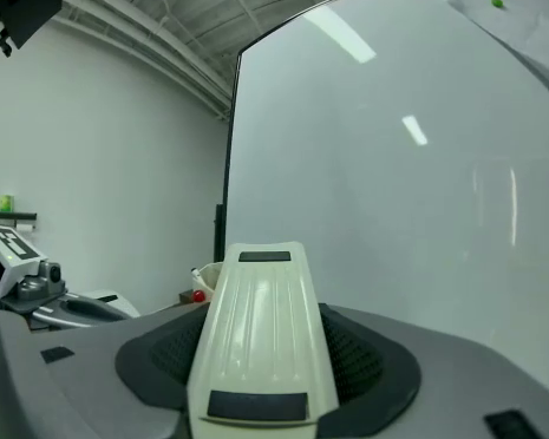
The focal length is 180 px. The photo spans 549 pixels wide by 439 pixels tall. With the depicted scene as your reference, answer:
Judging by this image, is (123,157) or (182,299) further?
(182,299)

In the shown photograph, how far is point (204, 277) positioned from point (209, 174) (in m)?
2.125

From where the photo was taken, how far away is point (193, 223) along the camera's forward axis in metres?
2.067

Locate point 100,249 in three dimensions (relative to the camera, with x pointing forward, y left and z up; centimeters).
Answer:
(108.6, 140.8, -25.7)

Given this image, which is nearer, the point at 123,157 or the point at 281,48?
the point at 281,48

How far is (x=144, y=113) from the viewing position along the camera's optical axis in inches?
52.48

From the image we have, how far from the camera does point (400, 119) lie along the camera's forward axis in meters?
0.242

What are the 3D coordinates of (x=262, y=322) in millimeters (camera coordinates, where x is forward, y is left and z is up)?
(80, 5, -51)

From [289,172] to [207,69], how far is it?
1.934m

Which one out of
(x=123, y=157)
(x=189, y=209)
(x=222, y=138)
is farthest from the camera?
(x=222, y=138)

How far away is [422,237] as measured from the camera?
0.229m

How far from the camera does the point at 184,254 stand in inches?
77.05

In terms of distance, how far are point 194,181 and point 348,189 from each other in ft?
6.925

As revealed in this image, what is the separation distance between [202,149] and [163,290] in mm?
1781

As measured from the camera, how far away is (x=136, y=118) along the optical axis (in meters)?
1.269

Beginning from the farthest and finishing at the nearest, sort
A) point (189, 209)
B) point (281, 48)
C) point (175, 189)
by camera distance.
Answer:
point (189, 209), point (175, 189), point (281, 48)

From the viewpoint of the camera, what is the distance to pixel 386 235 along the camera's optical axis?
262mm

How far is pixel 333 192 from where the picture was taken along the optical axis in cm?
31.9

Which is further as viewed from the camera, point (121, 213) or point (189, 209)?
point (189, 209)

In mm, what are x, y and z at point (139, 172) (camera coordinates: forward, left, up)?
(1390, 1255, 434)

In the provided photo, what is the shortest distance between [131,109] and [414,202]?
206.6 cm

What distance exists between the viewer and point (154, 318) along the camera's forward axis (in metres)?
0.074

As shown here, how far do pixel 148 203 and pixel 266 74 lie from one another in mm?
1633
